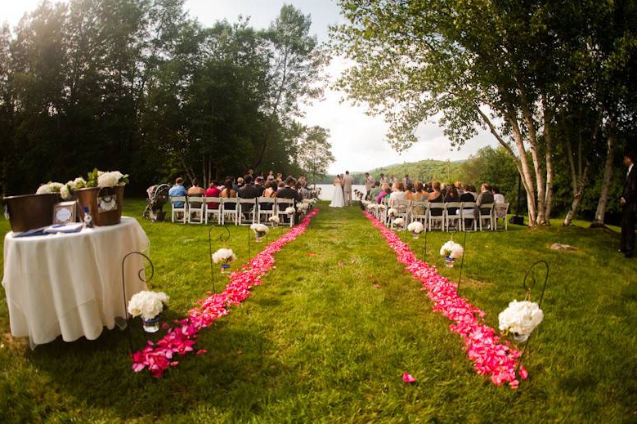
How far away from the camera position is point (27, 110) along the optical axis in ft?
61.5

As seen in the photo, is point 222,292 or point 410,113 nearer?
point 222,292

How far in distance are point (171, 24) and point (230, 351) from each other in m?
29.0

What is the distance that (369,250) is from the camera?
25.1 ft

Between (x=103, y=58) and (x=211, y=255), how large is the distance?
22.9 m

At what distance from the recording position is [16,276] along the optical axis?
2.86 m

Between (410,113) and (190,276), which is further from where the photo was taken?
(410,113)

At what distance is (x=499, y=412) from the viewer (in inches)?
100

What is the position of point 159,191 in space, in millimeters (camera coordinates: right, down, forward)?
(-5531, -713, 10888)

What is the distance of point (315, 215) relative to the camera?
15.2 metres

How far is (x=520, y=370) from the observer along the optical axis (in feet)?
9.91

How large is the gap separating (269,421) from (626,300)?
5639mm

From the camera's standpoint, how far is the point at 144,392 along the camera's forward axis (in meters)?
2.58

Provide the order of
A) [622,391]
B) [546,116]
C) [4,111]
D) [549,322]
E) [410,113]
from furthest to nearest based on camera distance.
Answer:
[4,111]
[410,113]
[546,116]
[549,322]
[622,391]

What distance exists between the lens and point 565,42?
357 inches

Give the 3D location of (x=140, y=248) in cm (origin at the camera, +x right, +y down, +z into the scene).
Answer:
(-203, 42, 358)

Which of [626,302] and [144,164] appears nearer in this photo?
[626,302]

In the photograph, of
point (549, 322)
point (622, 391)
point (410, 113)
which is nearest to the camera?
point (622, 391)

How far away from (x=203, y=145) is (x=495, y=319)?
20.8 meters

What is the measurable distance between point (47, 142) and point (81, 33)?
7.88 m

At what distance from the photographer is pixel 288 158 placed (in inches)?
1712

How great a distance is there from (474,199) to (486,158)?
35618mm

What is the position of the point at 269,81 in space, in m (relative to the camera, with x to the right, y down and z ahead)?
(-4.16, -10.93, 26.65)
